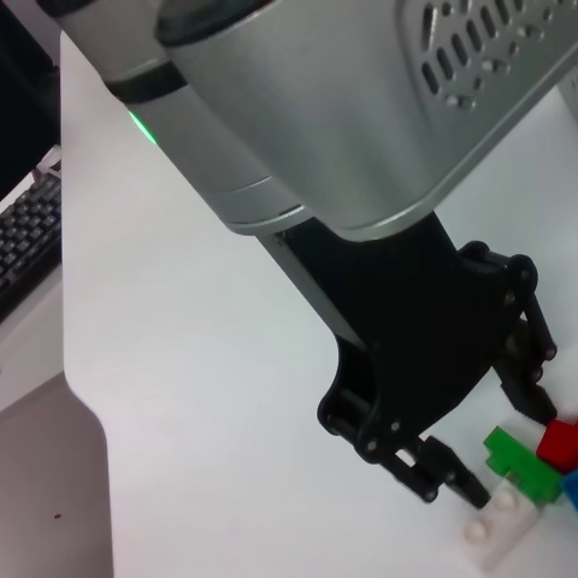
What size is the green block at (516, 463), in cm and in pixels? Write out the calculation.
True size ≈ 3.4 cm
Opposite edges: (485, 440), (559, 496)
Size in the image = sqrt((559 - 485)^2 + (496 - 440)^2) = 93 px
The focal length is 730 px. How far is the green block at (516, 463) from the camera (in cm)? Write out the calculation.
Depth = focal length * true size / size in the image = 730 * 3.4 / 93 = 26.7 cm
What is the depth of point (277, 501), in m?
0.319
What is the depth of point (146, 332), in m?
0.404
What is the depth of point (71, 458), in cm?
79.7
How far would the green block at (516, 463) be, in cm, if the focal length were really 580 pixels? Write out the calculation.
Depth = focal length * true size / size in the image = 580 * 3.4 / 93 = 21.2 cm
